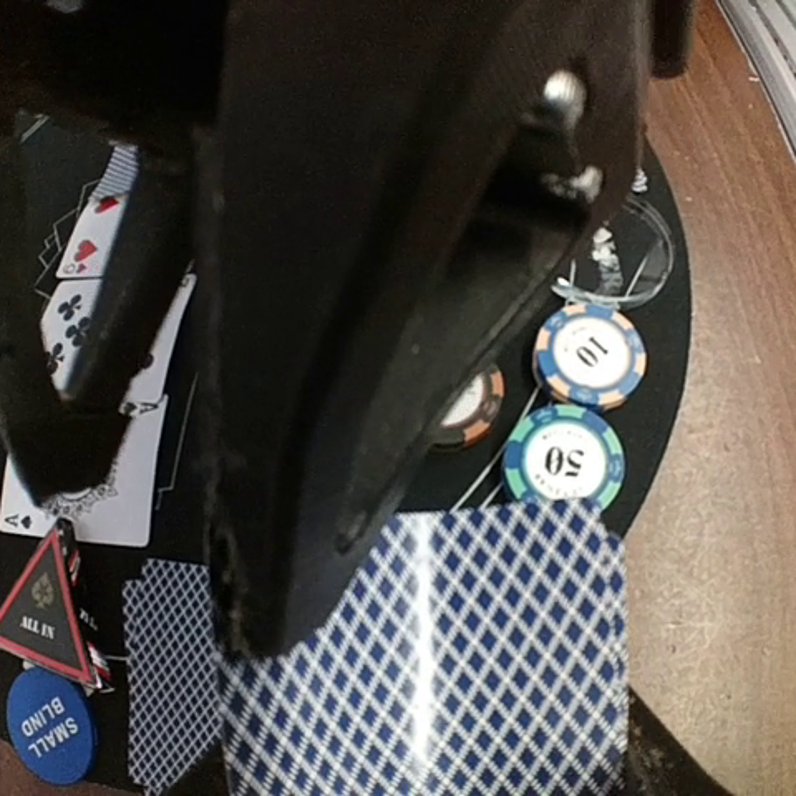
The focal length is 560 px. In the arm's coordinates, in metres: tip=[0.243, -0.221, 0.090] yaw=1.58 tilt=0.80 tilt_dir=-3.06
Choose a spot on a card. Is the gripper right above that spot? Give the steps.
Card: pixel (93, 232)
Where the gripper would land: (448, 703)
Offset right in the image ≈ -0.188 m
Offset up in the image ≈ 0.190 m
Image right, in the arm's axes = (cos(yaw), sin(yaw)) = (cos(1.58), sin(1.58)) = (-0.009, 1.000)
Image up, in the arm's axes = (-sin(yaw), cos(yaw)) = (-1.000, -0.009)
Move = offset right × image right + offset up × image up = -0.188 × (-0.009, 1.000) + 0.190 × (-1.000, -0.009) = (-0.188, -0.190) m
New position = tip + move = (0.243, -0.221) + (-0.188, -0.190) = (0.055, -0.411) m
Distance to move = √((-0.188)² + (-0.190)²) = 0.267 m
Lined up (within 0.02 m)? 0.267 ≥ 0.02, so no
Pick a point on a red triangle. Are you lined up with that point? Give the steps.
Red triangle: pixel (50, 546)
Where the gripper would land: (448, 703)
Offset right in the image ≈ -0.158 m
Offset up in the image ≈ 0.031 m
Image right, in the arm's axes = (cos(yaw), sin(yaw)) = (cos(1.58), sin(1.58)) = (-0.009, 1.000)
Image up, in the arm's axes = (-sin(yaw), cos(yaw)) = (-1.000, -0.009)
Move = offset right × image right + offset up × image up = -0.158 × (-0.009, 1.000) + 0.031 × (-1.000, -0.009) = (-0.030, -0.158) m
New position = tip + move = (0.243, -0.221) + (-0.030, -0.158) = (0.213, -0.379) m
Distance to move = √((-0.030)² + (-0.158)²) = 0.161 m
Lined up (within 0.02 m)? 0.161 ≥ 0.02, so no
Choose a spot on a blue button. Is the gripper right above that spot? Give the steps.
Blue button: pixel (50, 717)
Where the gripper would land: (448, 703)
Offset right in the image ≈ -0.159 m
Offset up in the image ≈ -0.037 m
Image right, in the arm's axes = (cos(yaw), sin(yaw)) = (cos(1.58), sin(1.58)) = (-0.009, 1.000)
Image up, in the arm's axes = (-sin(yaw), cos(yaw)) = (-1.000, -0.009)
Move = offset right × image right + offset up × image up = -0.159 × (-0.009, 1.000) + (-0.037) × (-1.000, -0.009) = (0.038, -0.159) m
New position = tip + move = (0.243, -0.221) + (0.038, -0.159) = (0.281, -0.380) m
Distance to move = √(0.038² + (-0.159)²) = 0.163 m
Lined up (within 0.02 m)? 0.163 ≥ 0.02, so no
